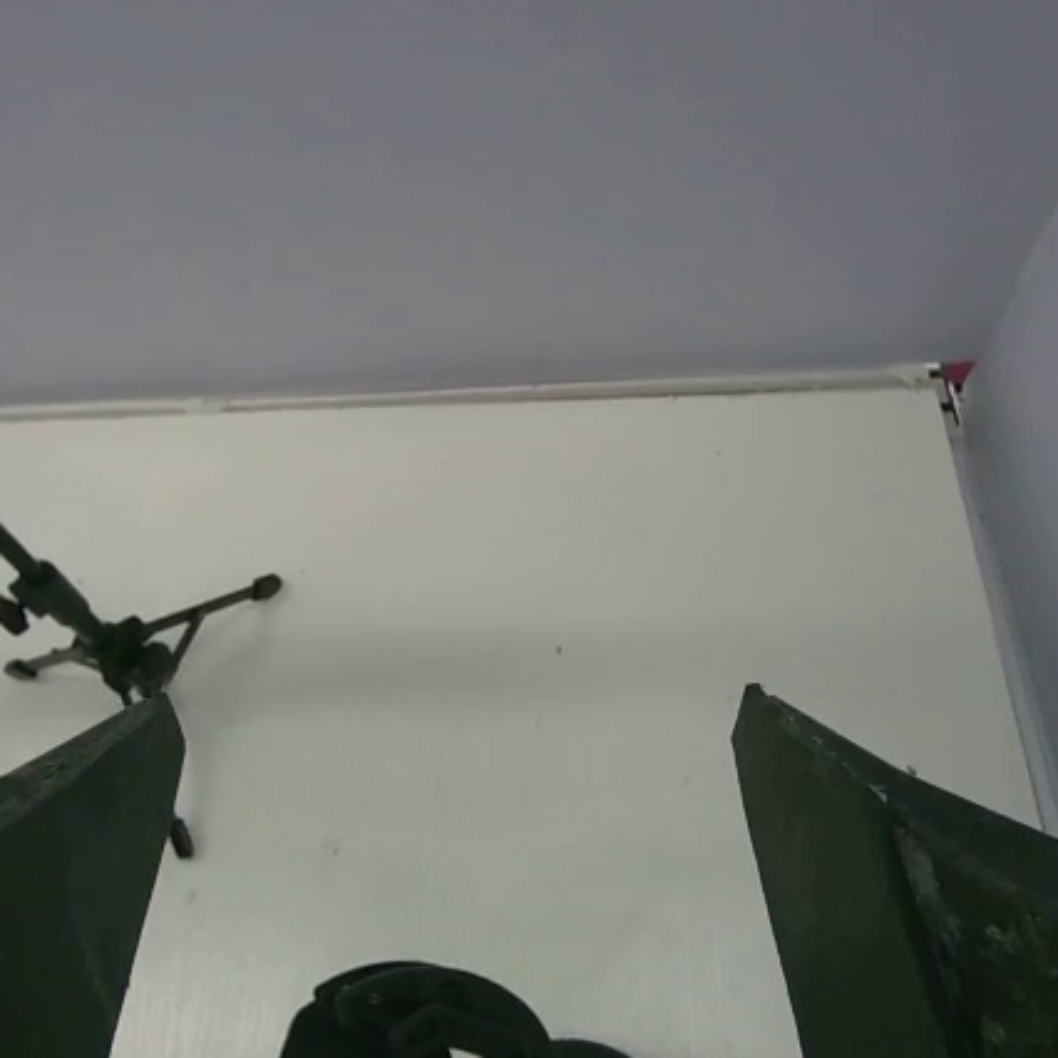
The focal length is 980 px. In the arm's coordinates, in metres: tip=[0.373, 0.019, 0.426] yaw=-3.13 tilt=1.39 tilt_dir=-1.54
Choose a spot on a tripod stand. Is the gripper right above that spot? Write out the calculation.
Tripod stand: at (127, 654)
Where the gripper would land: (543, 1022)
Error right in the picture: about -0.221 m
Error up in the picture: about 0.182 m
Picture right, in the arm's axes = (cos(yaw), sin(yaw)) = (cos(-3.13), sin(-3.13)) = (-1.000, -0.012)
Picture up, in the arm's axes = (-sin(yaw), cos(yaw)) = (0.012, -1.000)
Move = error right * picture right + error up * picture up = -0.221 * (-1.000, -0.012) + 0.182 * (0.012, -1.000) = (0.223, -0.179) m
New position = tip + move = (0.373, 0.019) + (0.223, -0.179) = (0.596, -0.160) m
Length of the move = sqrt(0.223^2 + (-0.179)^2) = 0.286 m
Lined up (within 0.02 m)? 0.286 >= 0.02, so no
